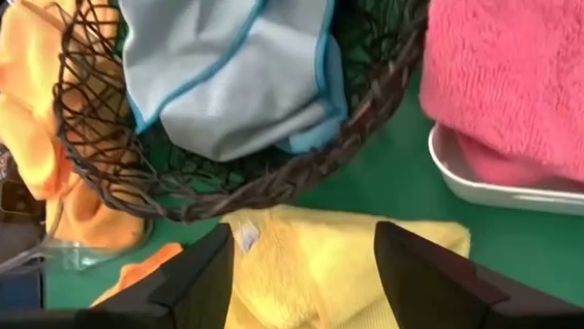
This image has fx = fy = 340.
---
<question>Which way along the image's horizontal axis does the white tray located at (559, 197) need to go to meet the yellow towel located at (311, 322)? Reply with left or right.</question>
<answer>left</answer>
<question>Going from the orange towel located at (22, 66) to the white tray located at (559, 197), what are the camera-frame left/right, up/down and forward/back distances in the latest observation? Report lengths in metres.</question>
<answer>right: 0.363, then down: 0.117, then back: 0.162</answer>
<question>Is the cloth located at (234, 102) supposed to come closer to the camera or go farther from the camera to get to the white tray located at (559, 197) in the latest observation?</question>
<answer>closer</answer>
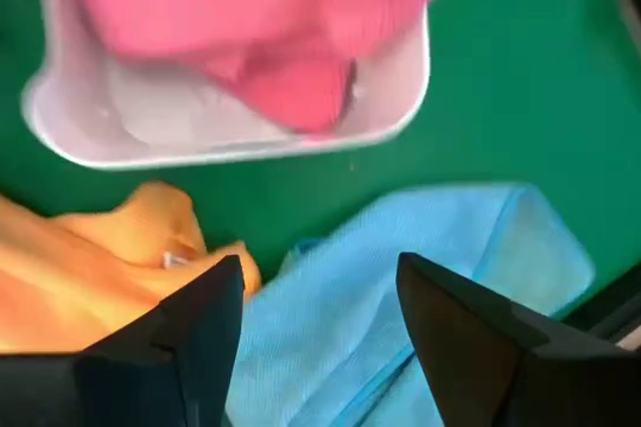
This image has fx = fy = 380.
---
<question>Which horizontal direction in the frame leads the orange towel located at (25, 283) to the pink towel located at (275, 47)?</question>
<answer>right</answer>
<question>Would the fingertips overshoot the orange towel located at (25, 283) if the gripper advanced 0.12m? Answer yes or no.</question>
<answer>yes</answer>
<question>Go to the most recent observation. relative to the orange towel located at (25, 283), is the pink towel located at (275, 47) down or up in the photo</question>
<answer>up</answer>
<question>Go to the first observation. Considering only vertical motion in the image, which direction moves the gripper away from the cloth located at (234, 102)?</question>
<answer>down</answer>
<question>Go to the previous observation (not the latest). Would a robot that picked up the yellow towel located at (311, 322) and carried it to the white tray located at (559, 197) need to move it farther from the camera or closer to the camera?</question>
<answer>closer</answer>
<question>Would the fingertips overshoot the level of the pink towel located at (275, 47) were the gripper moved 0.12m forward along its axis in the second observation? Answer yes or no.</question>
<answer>yes</answer>
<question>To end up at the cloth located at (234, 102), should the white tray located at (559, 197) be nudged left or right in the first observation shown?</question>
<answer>left</answer>
